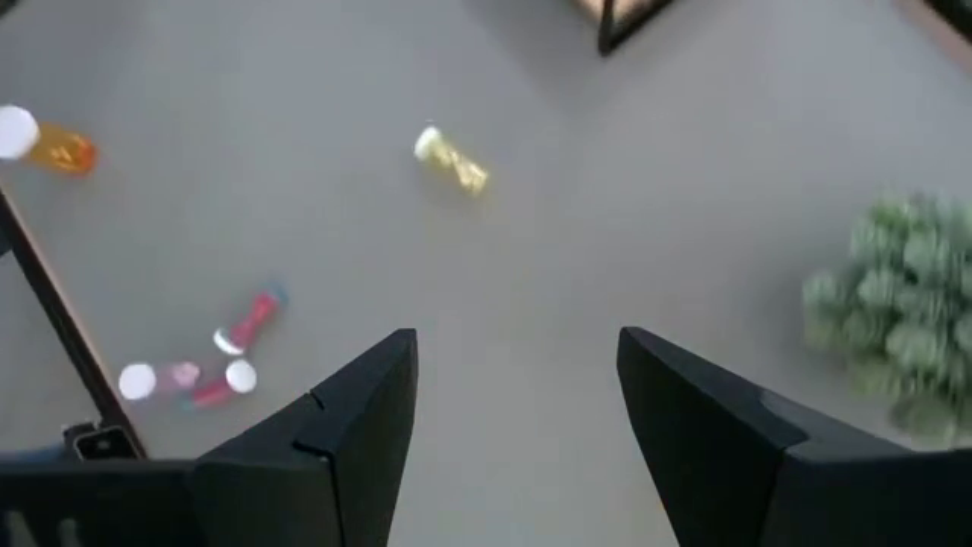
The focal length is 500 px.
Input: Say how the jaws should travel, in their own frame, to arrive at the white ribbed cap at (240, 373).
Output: left: 21.1 cm, down: 16.6 cm, forward: 25.6 cm
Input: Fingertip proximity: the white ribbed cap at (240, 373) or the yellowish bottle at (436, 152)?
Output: the yellowish bottle
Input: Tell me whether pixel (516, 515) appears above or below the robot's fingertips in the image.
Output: below
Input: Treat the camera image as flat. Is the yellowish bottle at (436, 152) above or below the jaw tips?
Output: above
